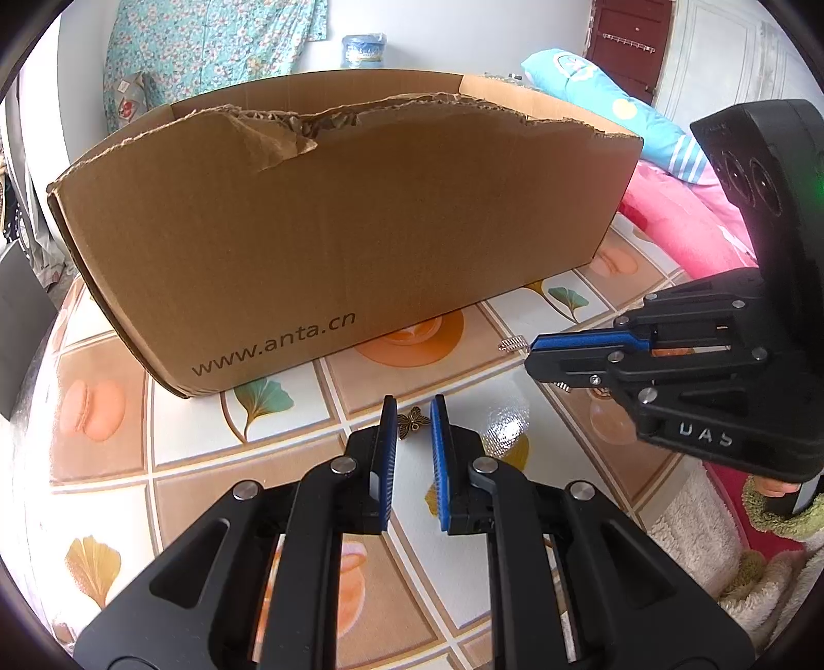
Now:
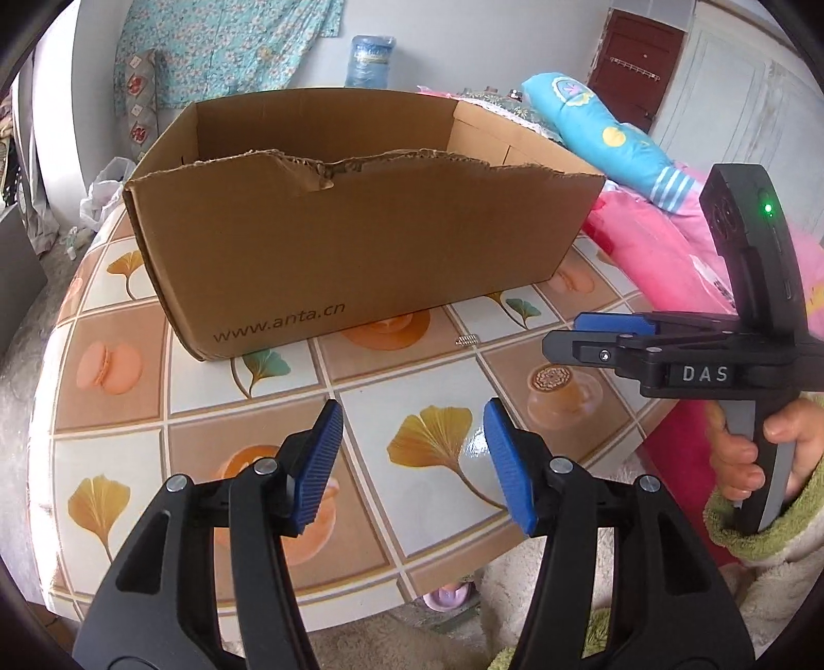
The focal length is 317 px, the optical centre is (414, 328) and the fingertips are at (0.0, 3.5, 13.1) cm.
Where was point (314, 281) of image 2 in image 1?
[309, 287]
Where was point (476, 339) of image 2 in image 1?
[522, 341]
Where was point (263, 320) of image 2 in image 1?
[252, 343]
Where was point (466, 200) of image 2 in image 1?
[501, 164]
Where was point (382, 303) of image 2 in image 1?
[403, 306]
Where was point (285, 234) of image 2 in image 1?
[258, 225]
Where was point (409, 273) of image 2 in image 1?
[435, 267]
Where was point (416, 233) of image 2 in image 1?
[440, 211]
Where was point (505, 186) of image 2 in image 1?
[546, 145]
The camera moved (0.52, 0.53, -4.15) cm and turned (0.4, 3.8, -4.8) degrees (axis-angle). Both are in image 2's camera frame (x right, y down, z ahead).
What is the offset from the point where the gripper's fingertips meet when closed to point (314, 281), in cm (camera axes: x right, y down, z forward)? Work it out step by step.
In image 1: (309, 287)
Lens distortion: small
Without the rotation = (309, 287) rotated by (-0.4, -3.8, 4.8) degrees = (289, 279)
Shift in x = 289 − 314 = -25 px
Pixels from centre = 289 − 414 = -125 px
Depth = (focal length × move right − pixels from centre × move ahead) / shift = (317 × 0.52 − (-125) × (-4.15)) / (-25) = (164.84 − 518.75) / (-25) = -353.91 / (-25) = 14.2 cm
Right of the camera ≈ -4.7 cm
Down from the camera ≈ -2.2 cm
Offset = (right, down, depth) − fingertips = (-4.7, -2.2, 14.2) − (0.0, 3.5, 13.1) = (-4.7, -5.7, 1.1) cm
Between the fingers? no
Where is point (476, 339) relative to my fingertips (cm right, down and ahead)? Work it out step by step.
In image 1: (522, 341)
Lens distortion: too large to triangulate
Depth ≈ 21.0 cm
Right of the camera = (x − centre x) × depth / focal length = (476 − 414) × 21.0 / 317 = 4.1 cm
Down from the camera = (y − centre y) × depth / focal length = (339 − 328) × 21.0 / 317 = 0.7 cm
Offset = (right, down, depth) − fingertips = (4.1, 0.7, 21.0) − (0.0, 3.5, 13.1) = (4.1, -2.8, 7.9) cm
Between the fingers? no
